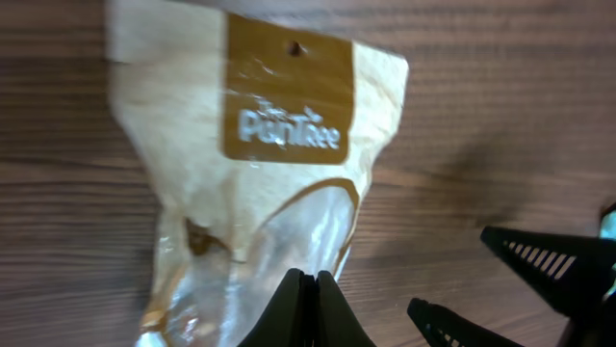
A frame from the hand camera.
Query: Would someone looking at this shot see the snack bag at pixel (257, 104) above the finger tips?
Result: yes
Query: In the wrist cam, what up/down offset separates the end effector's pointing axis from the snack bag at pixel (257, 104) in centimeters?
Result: 3.8 up
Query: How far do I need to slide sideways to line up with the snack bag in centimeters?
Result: 2.2 left
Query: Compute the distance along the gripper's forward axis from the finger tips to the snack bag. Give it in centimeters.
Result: 7.0
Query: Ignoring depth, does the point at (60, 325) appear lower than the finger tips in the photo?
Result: yes
